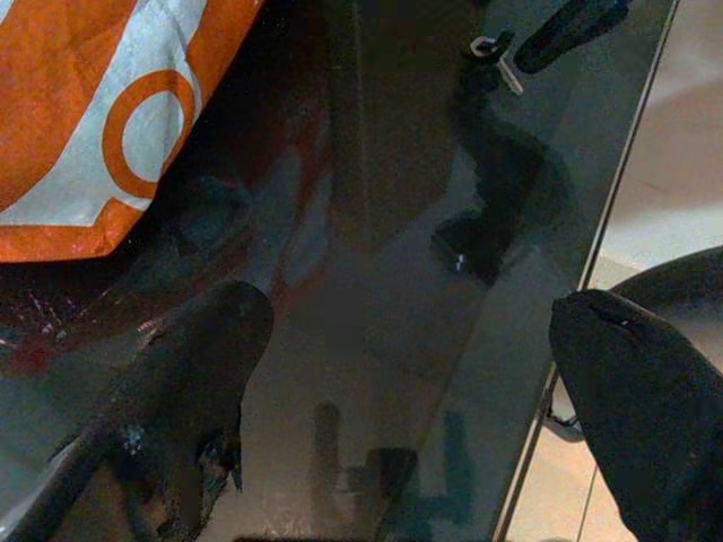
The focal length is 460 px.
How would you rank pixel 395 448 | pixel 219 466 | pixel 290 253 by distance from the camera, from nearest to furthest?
pixel 219 466, pixel 395 448, pixel 290 253

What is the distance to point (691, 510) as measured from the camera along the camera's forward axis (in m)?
0.06

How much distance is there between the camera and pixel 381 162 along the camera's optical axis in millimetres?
246

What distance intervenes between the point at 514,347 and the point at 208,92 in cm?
20.0

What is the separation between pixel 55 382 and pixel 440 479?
178 mm

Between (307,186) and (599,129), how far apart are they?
0.16m

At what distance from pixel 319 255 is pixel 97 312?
0.11 metres

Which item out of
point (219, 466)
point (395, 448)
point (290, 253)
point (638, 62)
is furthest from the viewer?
point (638, 62)

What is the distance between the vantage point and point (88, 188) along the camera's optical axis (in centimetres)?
19.5

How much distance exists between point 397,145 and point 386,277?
76 millimetres

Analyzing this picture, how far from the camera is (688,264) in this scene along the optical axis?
346 millimetres

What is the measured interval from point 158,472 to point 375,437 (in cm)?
15.0

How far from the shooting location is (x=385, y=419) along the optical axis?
0.20 m

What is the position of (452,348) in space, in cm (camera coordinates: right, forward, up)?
(4.0, 21.1, -3.5)

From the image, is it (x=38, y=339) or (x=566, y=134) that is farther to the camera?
(x=566, y=134)

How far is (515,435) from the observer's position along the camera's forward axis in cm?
19.7

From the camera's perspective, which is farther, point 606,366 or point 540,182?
point 540,182

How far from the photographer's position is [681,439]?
0.06m

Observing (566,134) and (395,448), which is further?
(566,134)

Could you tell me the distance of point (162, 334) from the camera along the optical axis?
0.245 feet

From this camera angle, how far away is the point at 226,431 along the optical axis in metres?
0.08

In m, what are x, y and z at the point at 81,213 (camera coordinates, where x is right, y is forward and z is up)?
(-0.124, 0.200, 0.025)

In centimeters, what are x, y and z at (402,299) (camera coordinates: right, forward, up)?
(1.8, 22.0, -1.4)
